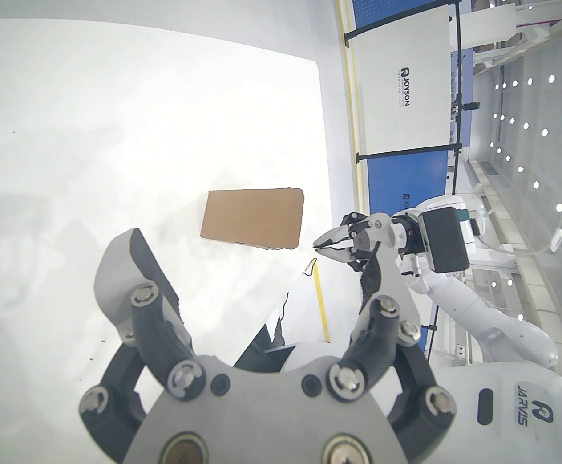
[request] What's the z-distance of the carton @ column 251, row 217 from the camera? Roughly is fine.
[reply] Approximately 30 cm.
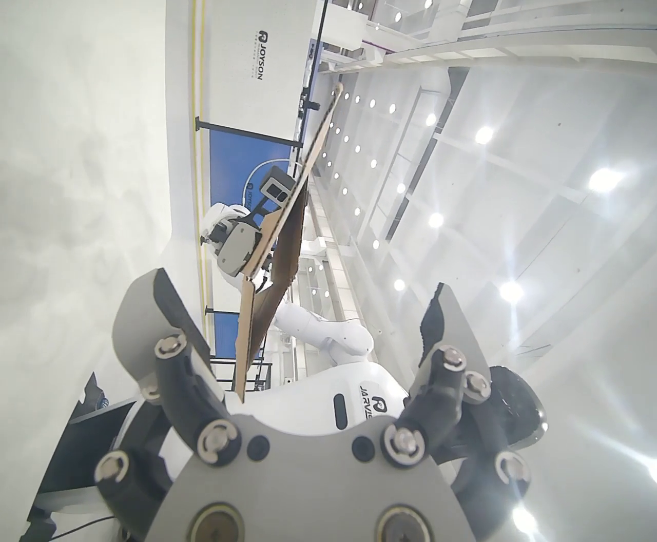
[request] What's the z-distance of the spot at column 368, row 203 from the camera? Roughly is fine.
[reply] Approximately 734 cm.
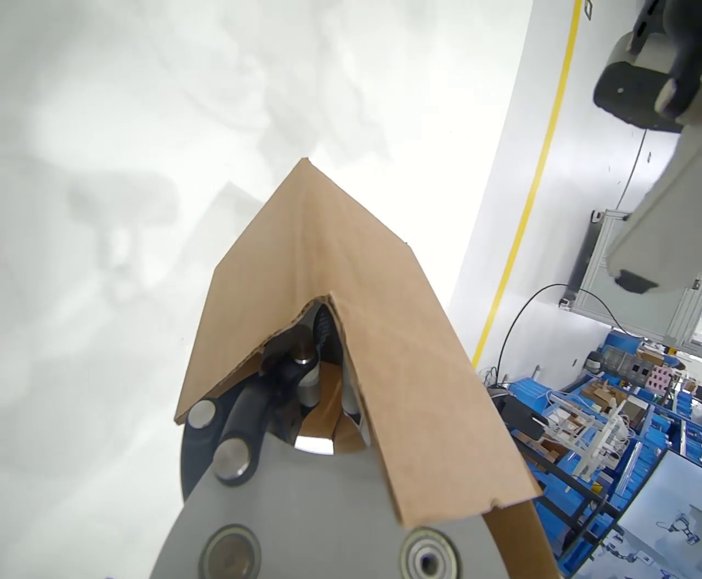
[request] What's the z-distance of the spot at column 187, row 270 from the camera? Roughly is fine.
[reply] Approximately 24 cm.
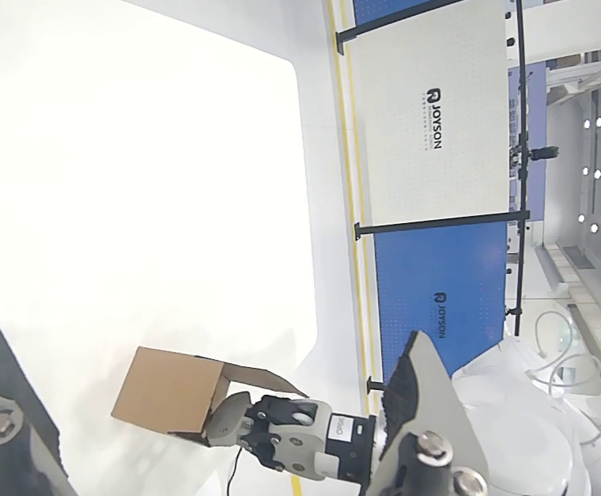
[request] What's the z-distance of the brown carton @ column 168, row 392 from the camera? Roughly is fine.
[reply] Approximately 34 cm.
